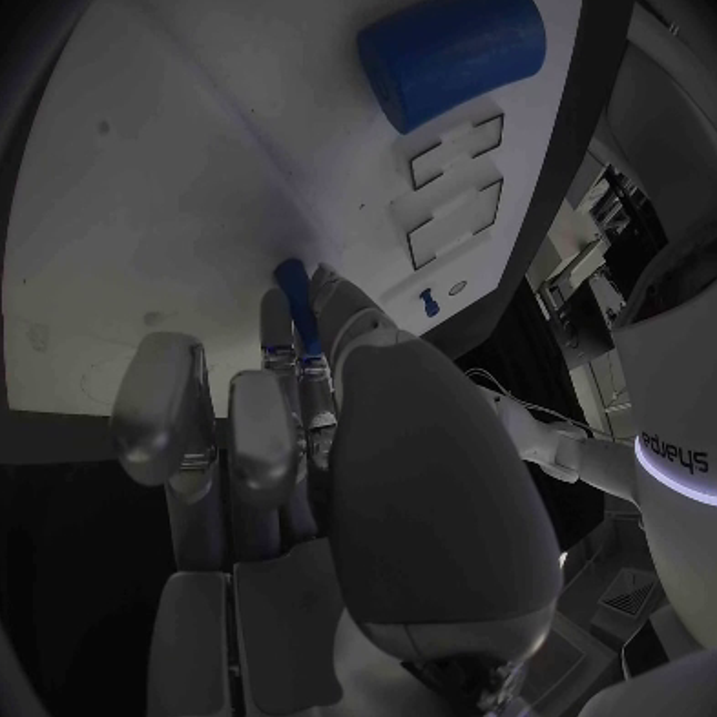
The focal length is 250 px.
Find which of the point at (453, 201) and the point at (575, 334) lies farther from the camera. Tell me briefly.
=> Looks like the point at (575, 334).
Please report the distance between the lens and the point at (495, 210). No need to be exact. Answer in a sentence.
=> The point at (495, 210) sits about 141 millimetres away.
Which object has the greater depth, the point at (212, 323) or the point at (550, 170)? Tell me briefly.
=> The point at (550, 170).
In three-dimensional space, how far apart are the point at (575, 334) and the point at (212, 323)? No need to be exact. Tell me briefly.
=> About 1710 millimetres apart.
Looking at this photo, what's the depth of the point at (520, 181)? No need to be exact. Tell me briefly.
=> Looks like 156 millimetres.
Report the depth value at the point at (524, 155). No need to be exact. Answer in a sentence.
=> It's about 133 millimetres away.
